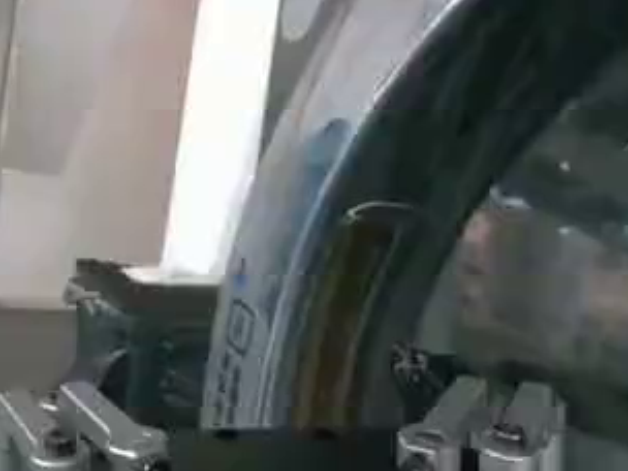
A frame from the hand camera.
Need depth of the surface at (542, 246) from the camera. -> 30 cm
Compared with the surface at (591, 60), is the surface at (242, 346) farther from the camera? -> yes
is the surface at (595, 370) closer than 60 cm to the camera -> yes
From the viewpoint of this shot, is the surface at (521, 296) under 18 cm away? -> no
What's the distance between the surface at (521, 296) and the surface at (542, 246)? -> 2 cm
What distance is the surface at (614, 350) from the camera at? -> 28 cm
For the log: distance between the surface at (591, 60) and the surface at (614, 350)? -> 11 cm
